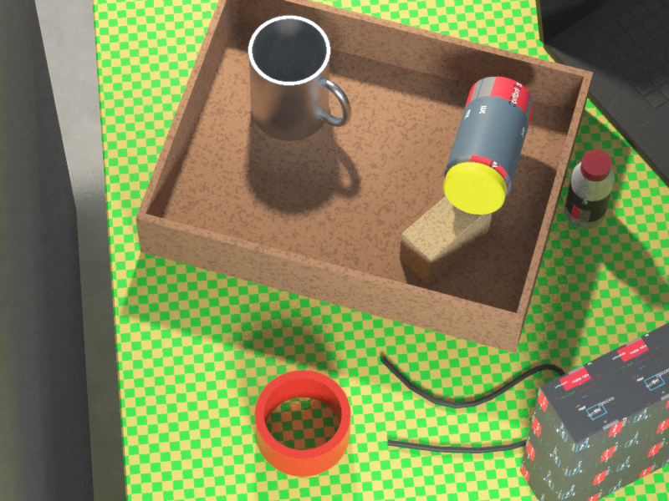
spatial distance the jar near [487, 145] to the bottle near [589, 190]: 0.12 m.
the box near [441, 239] z-depth: 2.22 m.
the jar near [487, 145] depth: 2.20 m.
the bottle near [589, 190] camera distance: 2.23 m.
depth of pixel [318, 121]: 2.33 m.
depth of pixel [605, 188]: 2.23 m.
pixel [252, 199] camera depth: 2.30 m.
Euclidean pixel [651, 37]–pixel [598, 69]: 0.07 m.
